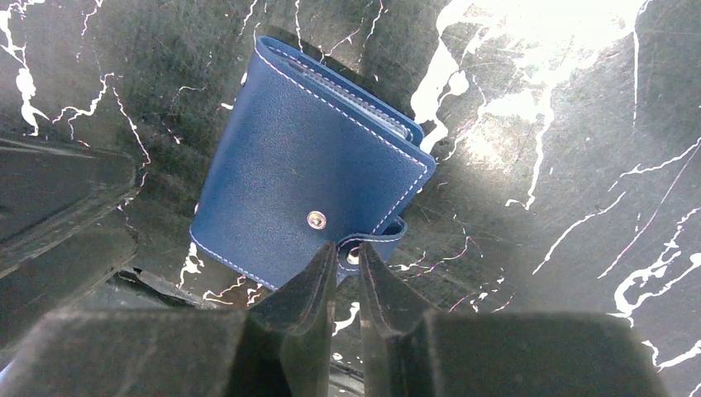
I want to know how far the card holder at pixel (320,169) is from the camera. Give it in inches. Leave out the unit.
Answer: 5.5
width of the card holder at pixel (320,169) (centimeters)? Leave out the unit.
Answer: 8.5
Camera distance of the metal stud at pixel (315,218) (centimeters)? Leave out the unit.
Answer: 15.4
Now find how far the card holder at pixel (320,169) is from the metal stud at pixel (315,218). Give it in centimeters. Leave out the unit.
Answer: 2.4
